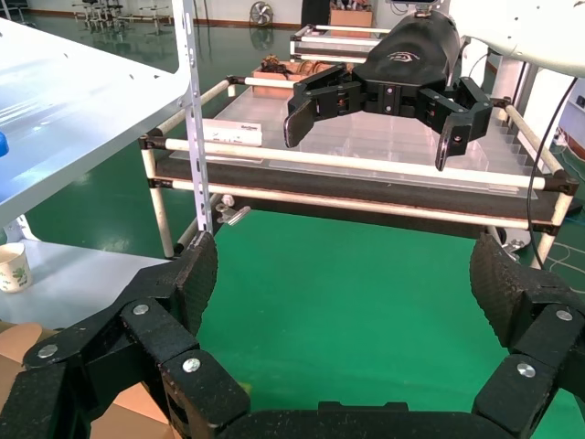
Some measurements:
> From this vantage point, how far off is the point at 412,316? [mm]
619
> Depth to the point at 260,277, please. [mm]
697
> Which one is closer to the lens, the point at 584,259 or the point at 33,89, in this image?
point at 33,89
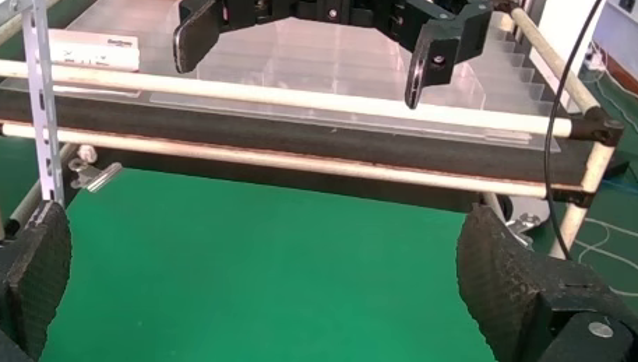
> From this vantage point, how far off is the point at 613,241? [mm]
2097
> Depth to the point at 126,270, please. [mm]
667
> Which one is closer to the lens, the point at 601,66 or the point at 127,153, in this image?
point at 127,153
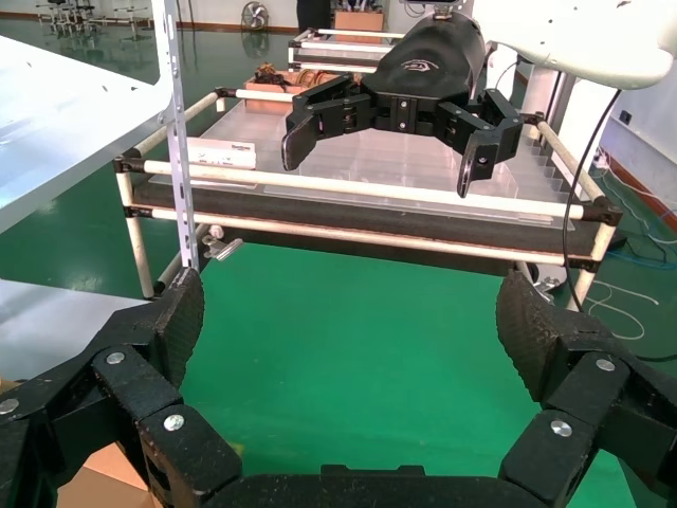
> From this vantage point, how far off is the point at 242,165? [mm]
1088
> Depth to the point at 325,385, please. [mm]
597
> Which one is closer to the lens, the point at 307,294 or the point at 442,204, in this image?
point at 307,294
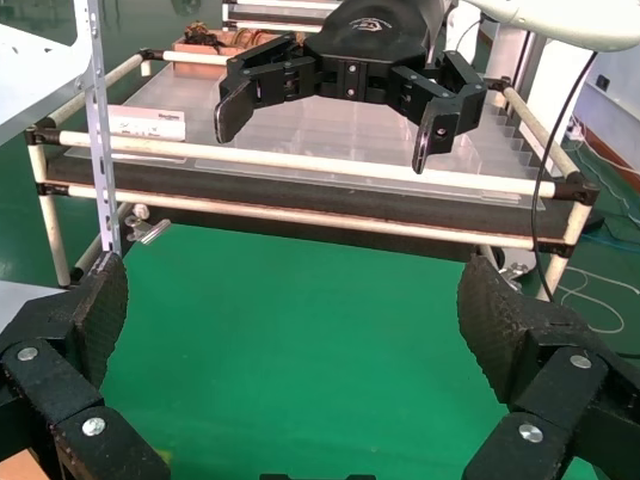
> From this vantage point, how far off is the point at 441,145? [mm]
285
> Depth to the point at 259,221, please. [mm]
1037
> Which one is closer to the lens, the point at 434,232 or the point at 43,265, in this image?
point at 434,232
